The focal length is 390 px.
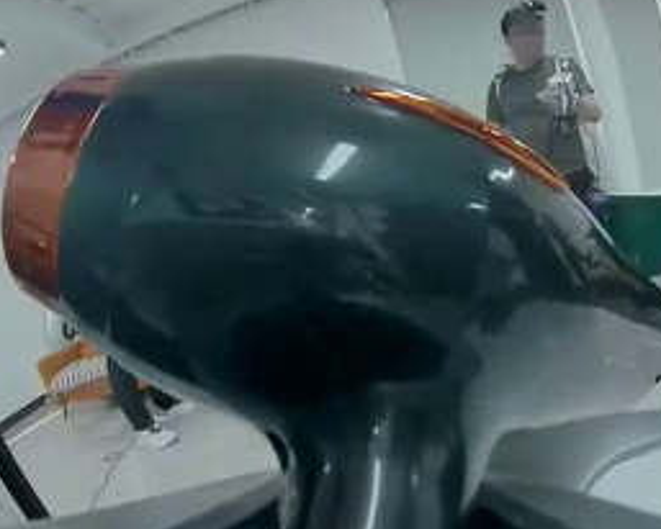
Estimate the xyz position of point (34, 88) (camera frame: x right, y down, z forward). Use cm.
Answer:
(-260.6, -152.7, 284.5)

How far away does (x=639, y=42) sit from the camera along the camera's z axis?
2432mm

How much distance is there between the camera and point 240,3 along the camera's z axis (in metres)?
2.623

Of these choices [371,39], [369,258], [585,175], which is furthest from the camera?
[371,39]

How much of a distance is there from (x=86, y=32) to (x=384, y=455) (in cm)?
341.0

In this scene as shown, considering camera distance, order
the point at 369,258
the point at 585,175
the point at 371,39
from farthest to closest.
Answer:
the point at 371,39 > the point at 585,175 > the point at 369,258

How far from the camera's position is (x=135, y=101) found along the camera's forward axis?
7.1 cm

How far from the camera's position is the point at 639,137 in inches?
101.11

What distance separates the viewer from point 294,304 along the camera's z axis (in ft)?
0.218

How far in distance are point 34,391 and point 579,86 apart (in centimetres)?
445.2

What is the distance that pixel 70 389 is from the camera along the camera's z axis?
8.393 ft

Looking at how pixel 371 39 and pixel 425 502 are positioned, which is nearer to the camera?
pixel 425 502

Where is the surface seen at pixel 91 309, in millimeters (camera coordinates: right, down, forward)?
(-50, 9, 75)

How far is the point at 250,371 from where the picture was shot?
0.236 ft

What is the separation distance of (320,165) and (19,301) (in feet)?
13.817

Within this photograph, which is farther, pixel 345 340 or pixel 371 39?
pixel 371 39

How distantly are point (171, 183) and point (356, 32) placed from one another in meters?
3.095

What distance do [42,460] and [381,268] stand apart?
294.7 centimetres

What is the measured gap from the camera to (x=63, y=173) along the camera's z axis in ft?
0.235

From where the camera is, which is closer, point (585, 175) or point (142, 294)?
point (142, 294)

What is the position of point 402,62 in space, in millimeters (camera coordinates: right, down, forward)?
(516, -1526, 2692)

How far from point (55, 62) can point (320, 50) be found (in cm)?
224.0

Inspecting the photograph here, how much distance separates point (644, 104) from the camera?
2.517m
